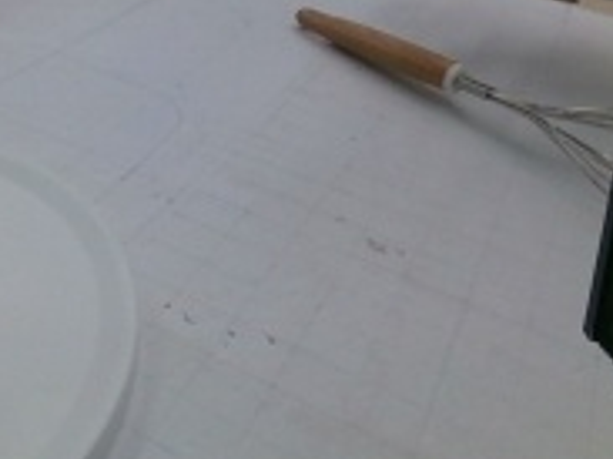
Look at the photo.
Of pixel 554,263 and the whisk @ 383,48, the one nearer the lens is pixel 554,263.
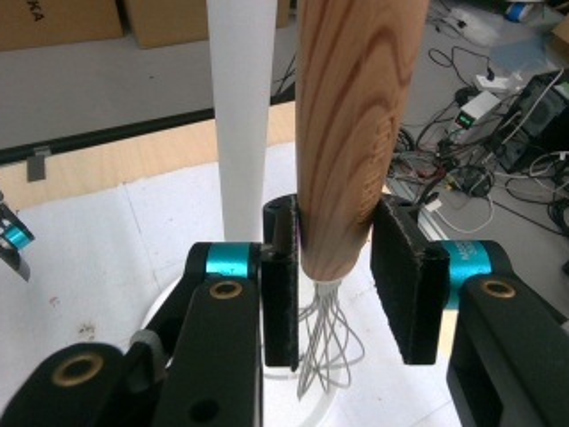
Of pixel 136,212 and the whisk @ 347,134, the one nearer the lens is the whisk @ 347,134.
